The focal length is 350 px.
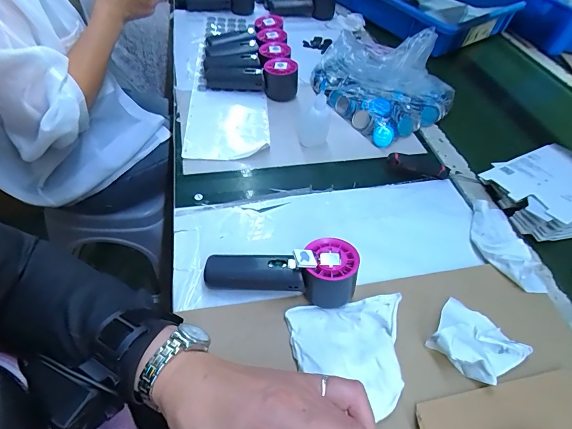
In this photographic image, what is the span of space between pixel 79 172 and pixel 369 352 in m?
0.57

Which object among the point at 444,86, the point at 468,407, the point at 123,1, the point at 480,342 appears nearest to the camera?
the point at 468,407

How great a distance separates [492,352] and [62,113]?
24.43 inches

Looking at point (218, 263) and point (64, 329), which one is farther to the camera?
point (218, 263)

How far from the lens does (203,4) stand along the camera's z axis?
0.87 meters

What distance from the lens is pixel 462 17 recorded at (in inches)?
31.77

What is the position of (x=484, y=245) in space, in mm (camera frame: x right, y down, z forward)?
(242, 37, 432)

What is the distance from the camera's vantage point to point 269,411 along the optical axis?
0.21m

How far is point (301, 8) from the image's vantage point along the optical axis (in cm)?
89.0

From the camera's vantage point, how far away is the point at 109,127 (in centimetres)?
65.9

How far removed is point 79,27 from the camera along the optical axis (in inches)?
22.50

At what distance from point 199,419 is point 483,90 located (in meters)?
0.98

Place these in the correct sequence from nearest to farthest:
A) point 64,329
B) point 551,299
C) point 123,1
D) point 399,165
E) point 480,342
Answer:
point 64,329 → point 480,342 → point 551,299 → point 399,165 → point 123,1

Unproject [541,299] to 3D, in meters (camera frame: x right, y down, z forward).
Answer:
(0.290, 0.096, 0.402)

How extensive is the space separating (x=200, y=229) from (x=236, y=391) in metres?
0.23

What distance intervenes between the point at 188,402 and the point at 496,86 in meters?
0.97

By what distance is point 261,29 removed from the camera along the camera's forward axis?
28.17 inches

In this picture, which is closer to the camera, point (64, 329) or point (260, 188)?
point (64, 329)

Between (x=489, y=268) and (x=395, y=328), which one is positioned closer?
(x=395, y=328)

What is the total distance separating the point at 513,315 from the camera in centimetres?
38.2

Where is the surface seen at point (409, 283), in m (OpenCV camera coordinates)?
(0.139, 0.078, 0.398)

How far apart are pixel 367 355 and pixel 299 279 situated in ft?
0.31

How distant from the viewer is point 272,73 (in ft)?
1.94
